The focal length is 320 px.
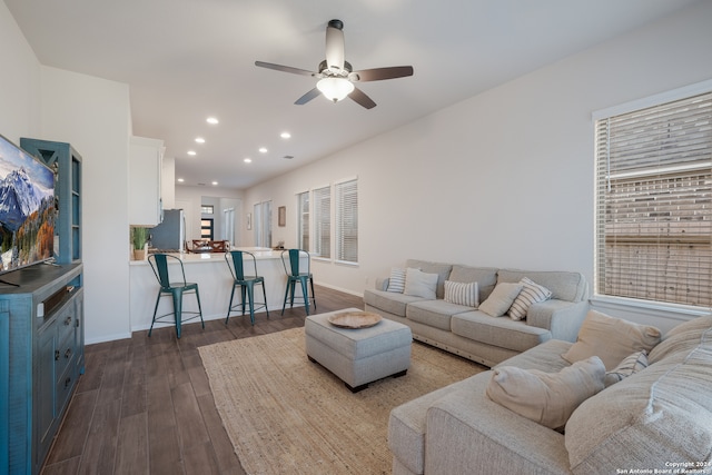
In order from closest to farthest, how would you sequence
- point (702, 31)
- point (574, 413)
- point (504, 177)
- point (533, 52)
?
1. point (574, 413)
2. point (702, 31)
3. point (533, 52)
4. point (504, 177)

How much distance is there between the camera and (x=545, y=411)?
1.10 metres

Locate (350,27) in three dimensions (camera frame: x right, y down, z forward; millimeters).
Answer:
(-42, -1748, 2623)

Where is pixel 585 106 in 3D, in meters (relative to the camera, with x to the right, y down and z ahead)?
(2.21, -1.26, 3.03)

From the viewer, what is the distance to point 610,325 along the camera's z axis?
1.94m

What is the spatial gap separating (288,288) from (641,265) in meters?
4.37

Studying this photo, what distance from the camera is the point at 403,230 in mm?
5090

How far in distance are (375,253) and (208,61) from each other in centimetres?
372

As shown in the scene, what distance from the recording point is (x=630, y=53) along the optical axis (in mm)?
2744

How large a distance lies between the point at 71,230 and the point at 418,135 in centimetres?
426

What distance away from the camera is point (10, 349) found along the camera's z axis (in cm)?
146

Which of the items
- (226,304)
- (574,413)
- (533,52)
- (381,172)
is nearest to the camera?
(574,413)

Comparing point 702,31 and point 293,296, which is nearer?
point 702,31

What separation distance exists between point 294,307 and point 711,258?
4800 mm

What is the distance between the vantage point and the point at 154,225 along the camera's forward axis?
405cm

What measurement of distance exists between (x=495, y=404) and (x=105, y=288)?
409cm

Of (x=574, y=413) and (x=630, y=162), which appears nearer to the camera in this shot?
(x=574, y=413)

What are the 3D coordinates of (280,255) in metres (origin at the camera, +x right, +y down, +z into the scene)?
(-1.22, 0.29, 5.14)

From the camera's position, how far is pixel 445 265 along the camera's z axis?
163 inches

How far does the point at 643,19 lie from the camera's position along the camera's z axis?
257 centimetres

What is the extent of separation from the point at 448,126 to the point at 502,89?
791 millimetres

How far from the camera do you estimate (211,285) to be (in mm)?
4566

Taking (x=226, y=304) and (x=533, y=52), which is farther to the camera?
(x=226, y=304)
